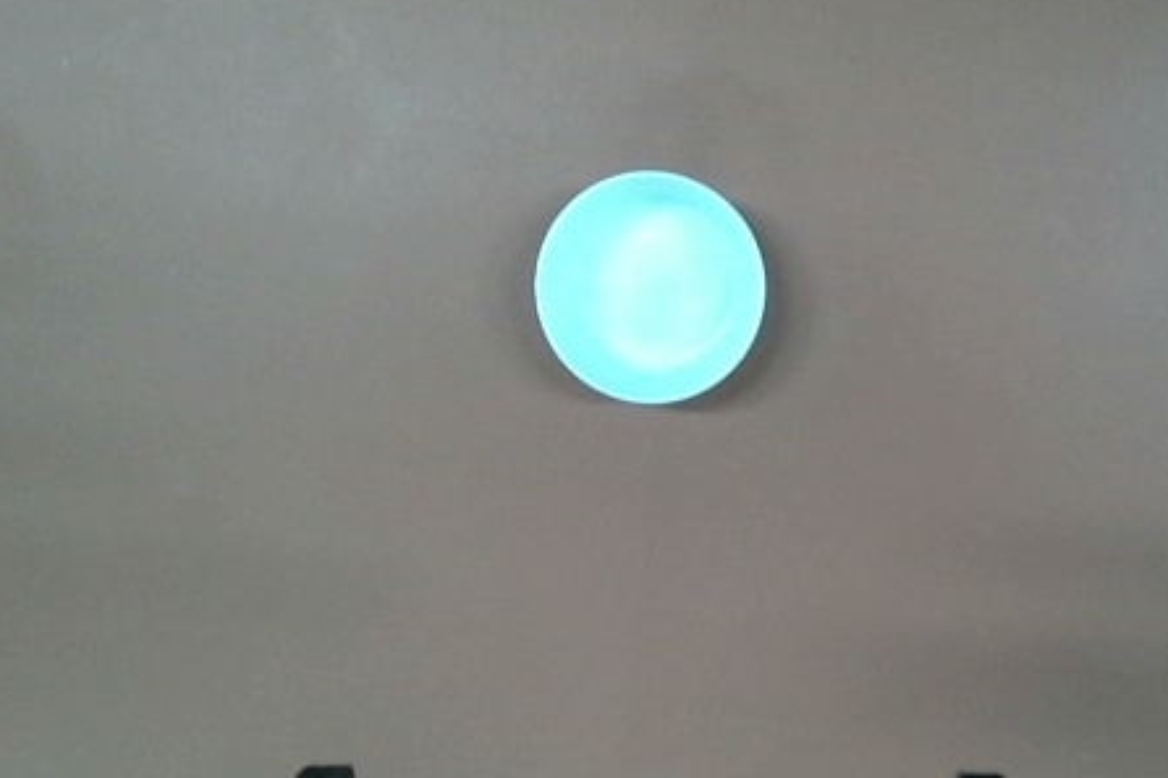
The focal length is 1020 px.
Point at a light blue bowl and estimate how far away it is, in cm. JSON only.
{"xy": [653, 271], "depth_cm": 56.2}
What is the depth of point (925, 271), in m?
0.562
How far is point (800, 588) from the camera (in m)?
0.593
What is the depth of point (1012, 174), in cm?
55.1
